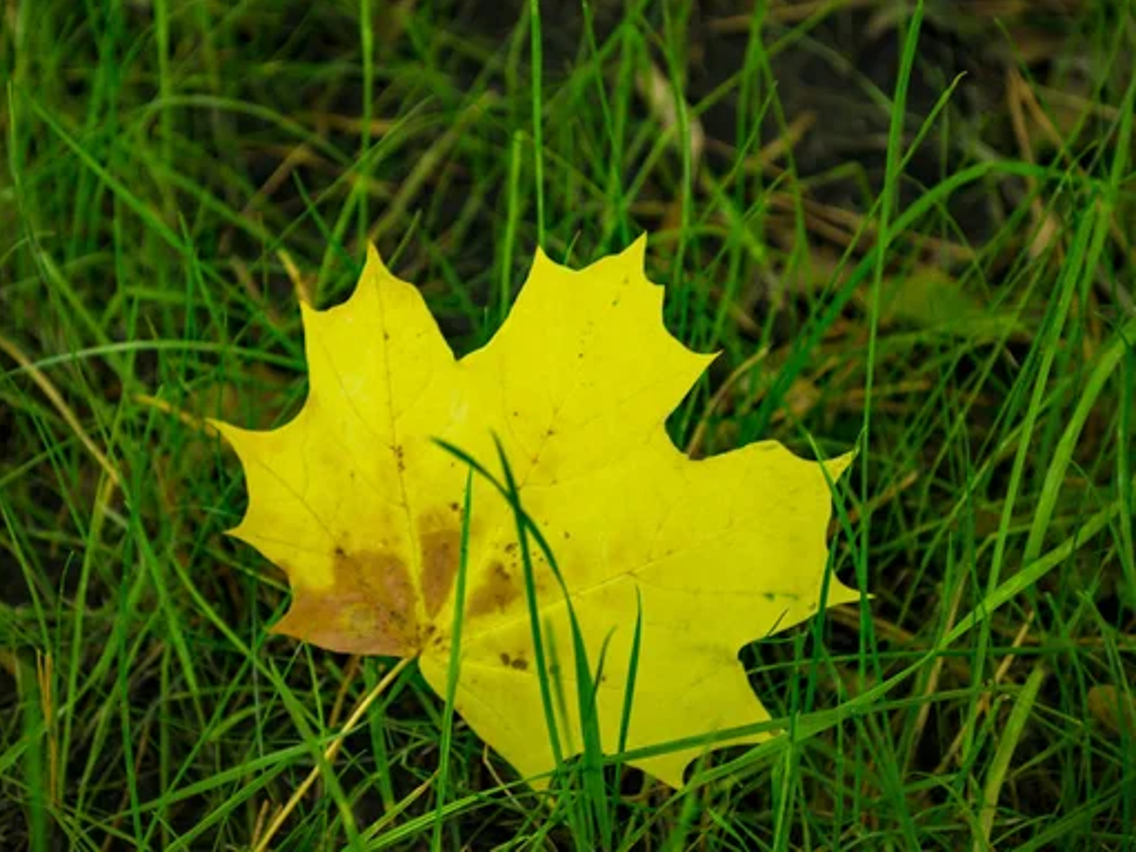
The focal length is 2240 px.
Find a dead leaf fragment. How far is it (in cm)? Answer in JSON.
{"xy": [574, 492], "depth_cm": 43.8}
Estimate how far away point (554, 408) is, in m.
0.436
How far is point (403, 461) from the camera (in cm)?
44.0
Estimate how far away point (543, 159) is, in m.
0.576
